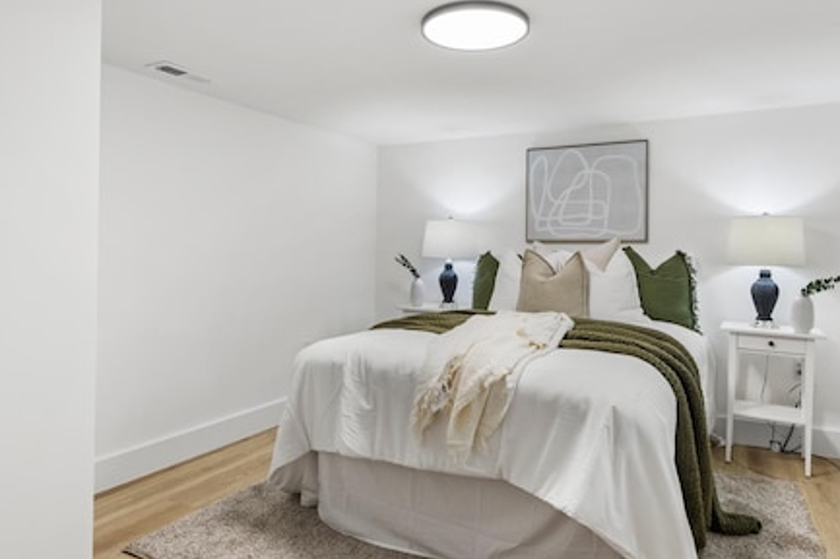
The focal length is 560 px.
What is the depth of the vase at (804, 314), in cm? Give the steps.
Edge pixels: (802, 295), (802, 333)
Physical span ≈ 22.9 cm
Span in the image = 333 - 295 = 38 px
Depth = focal length * physical span / span in the image = 560 * 22.9 / 38 = 337.5 cm
